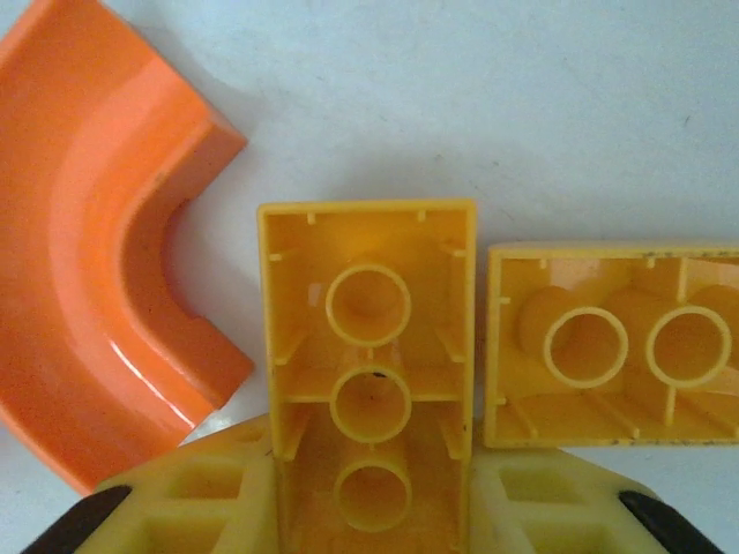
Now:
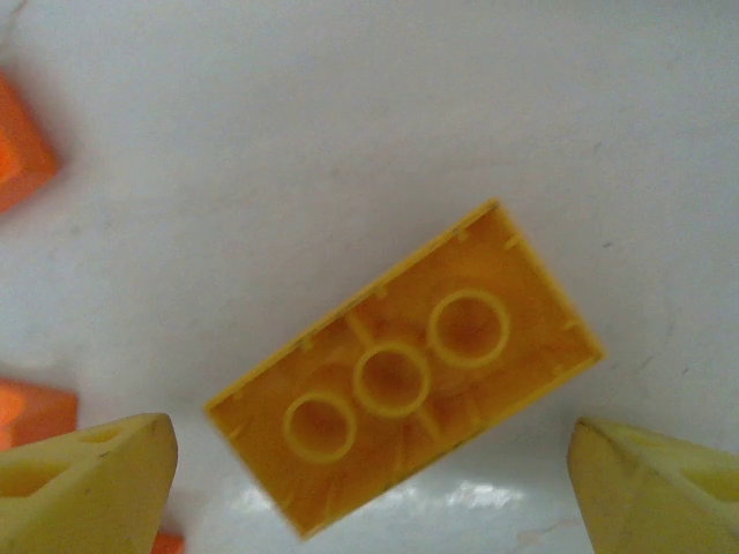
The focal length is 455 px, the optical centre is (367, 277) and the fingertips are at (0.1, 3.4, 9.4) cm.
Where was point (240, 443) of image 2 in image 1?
[503, 314]
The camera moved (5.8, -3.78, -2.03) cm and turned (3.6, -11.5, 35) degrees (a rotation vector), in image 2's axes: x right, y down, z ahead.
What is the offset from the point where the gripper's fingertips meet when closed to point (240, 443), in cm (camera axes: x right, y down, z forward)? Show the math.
Same point in image 1: (503, 314)
Lens distortion: small
Corrected for the turn = (503, 314) rotated by (-3.6, 11.5, -35) degrees = (610, 224)
Parallax in x = 610 − 240 = 370 px
Pixels from centre = 610 − 367 = 243 px
Depth = (focal length × move right − pixels from centre × move ahead) ÷ parallax = (455 × 5.8 − 243 × (-2.03)) ÷ 370 = (2639 − (-493.29)) ÷ 370 = 3132.29 ÷ 370 = 8.5 cm
Right of the camera = (x − centre x) × depth ÷ focal length = (240 − 367) × 8.5 ÷ 455 = -2.4 cm
Down from the camera = (y − centre y) × depth ÷ focal length = (443 − 277) × 8.5 ÷ 455 = 3.1 cm
Offset = (right, down, depth) − fingertips = (-2.4, 3.1, 8.5) − (0.1, 3.4, 9.4) = (-2.5, -0.3, -0.9) cm
Is that point where the fingertips would close? maybe
